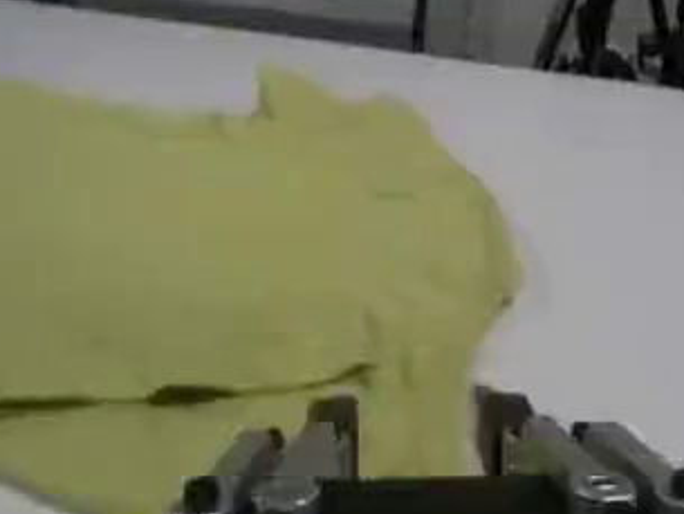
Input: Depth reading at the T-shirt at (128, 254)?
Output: Maybe 39.8 cm.
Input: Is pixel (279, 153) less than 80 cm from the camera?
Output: Yes.
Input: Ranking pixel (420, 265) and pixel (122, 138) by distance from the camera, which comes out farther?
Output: Farther: pixel (122, 138)
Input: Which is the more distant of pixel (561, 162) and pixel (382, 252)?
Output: That's pixel (561, 162).
